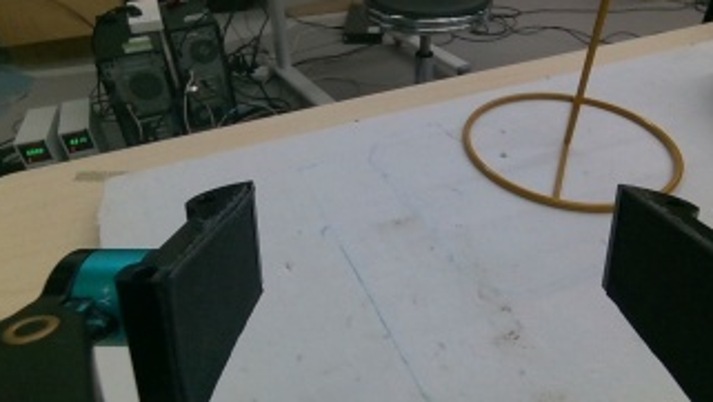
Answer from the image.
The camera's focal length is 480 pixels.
> what depth is the spot at pixel (116, 385) at
A rough figure will do. Spell it out.
Two hundred thirty-two millimetres
> Can you measure the spot at pixel (707, 25) to the spot at pixel (116, 385)? A rough figure will do. Spell it out.
Seven hundred eight millimetres
> Distance of the spot at pixel (383, 238) relative to the spot at pixel (92, 121)? A rough figure will do. Spell it out.
One thousand four hundred forty-five millimetres
> The spot at pixel (685, 9) closer than 4000 millimetres to the lens? Return a boolean.
True
> Looking at this photo, what's the depth of the spot at pixel (643, 207)? A rough figure will do. Spell it out.
Eighty-nine millimetres
